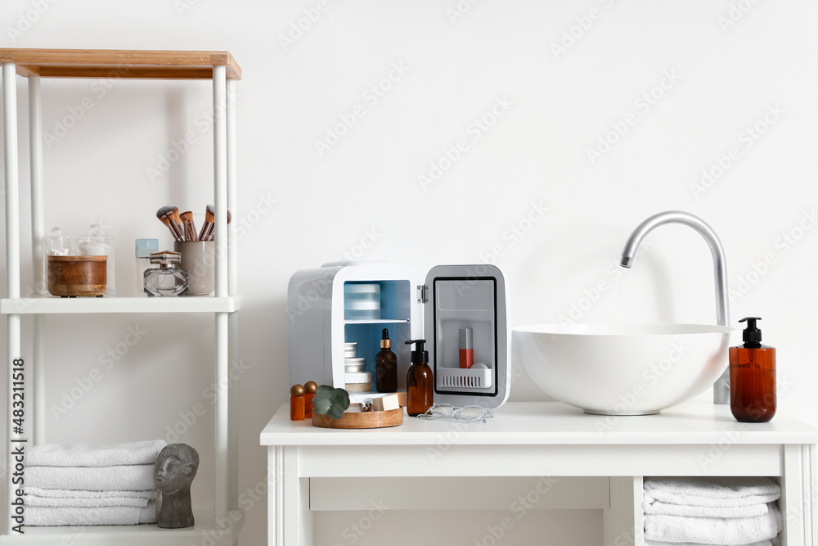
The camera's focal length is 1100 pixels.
[request] Depth estimate for the wooden round tray, please. Answer in a sentence.
[reply] It's about 1.96 m away.
[request] Distance of the stone head sculpture from the lens? Tell me briefly.
[reply] 2.05 m.
[request] What is the true 3D distance from the wooden round tray at pixel x=361, y=419 to the spot at pixel x=450, y=336? Tell me briefly.
[reply] Just about 0.28 m.
[request] What's the 3D distance the folded white towel at pixel x=94, y=454 to the amber soap dispenser at pixel x=752, y=376? Tell me briefly.
[reply] Roughly 1.22 m.
[request] Estimate how far from the lens the spot at pixel x=343, y=242 is. Tell me briefly.
[reply] Close to 2.32 m.
[request] What is the Euclidean distance between the eyeglasses at pixel x=457, y=412 and the stone head sculpture at pixel x=175, y=485? Tell me briefly.
[reply] Roughly 0.54 m in a straight line.
